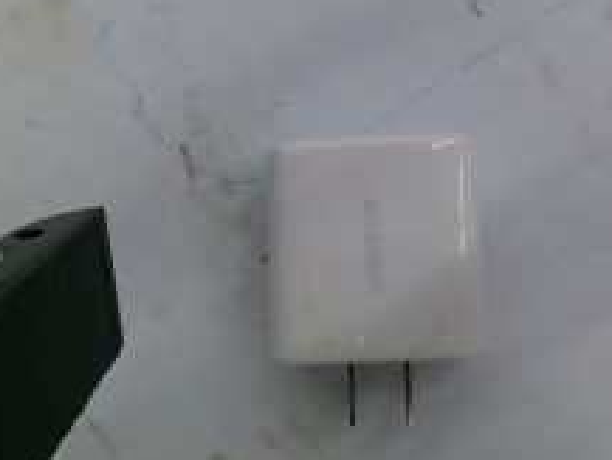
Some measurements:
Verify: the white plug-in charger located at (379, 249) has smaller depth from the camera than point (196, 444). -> Yes
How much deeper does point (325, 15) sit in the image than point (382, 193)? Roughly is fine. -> 3 cm
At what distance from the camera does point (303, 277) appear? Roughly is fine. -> 13 cm
